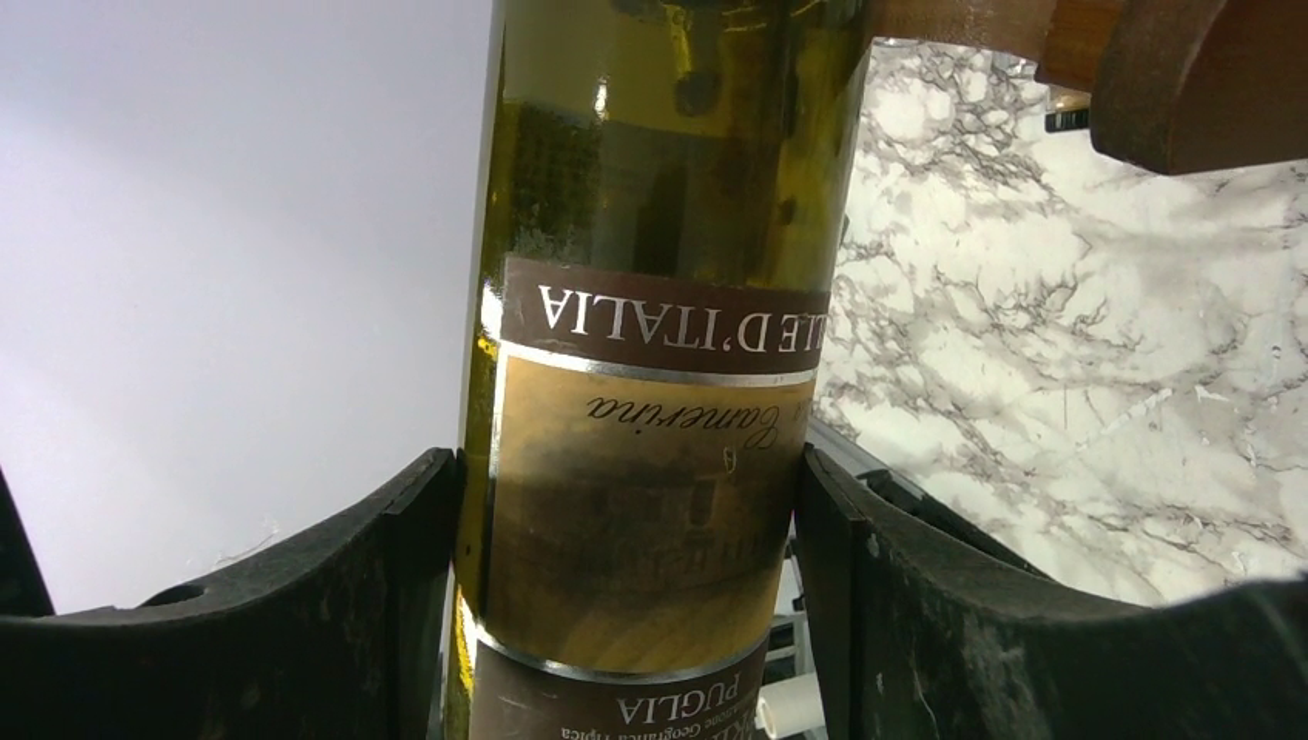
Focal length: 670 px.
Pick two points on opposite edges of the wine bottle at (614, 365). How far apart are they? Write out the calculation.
Physical span ≈ 6.3 cm
Edge pixels: (470, 354), (813, 382)
Span in the image = √((813 - 470)² + (382 - 354)²) = 344 px
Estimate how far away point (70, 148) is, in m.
0.642
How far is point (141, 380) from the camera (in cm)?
71.2
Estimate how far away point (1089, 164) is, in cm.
40.9
